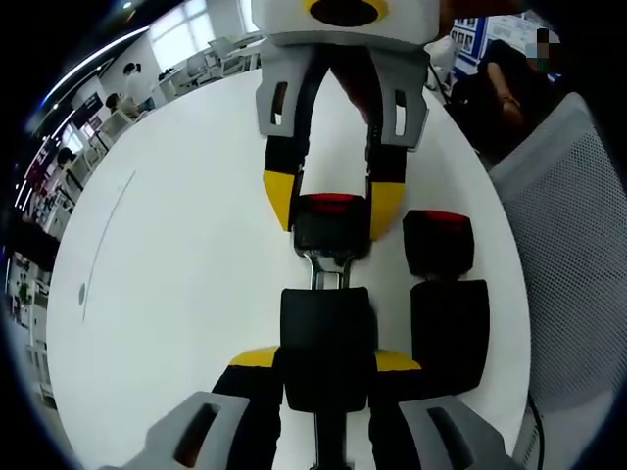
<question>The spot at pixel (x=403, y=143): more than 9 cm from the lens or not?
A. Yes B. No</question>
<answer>A</answer>
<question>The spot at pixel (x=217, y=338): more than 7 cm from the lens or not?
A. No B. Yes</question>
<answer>B</answer>
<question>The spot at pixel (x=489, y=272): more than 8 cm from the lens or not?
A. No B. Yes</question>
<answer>B</answer>
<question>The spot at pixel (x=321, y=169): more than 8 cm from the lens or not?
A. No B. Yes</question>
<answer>B</answer>
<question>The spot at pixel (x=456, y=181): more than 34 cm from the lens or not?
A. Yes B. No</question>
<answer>B</answer>
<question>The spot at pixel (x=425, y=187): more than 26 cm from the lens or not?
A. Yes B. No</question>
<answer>B</answer>
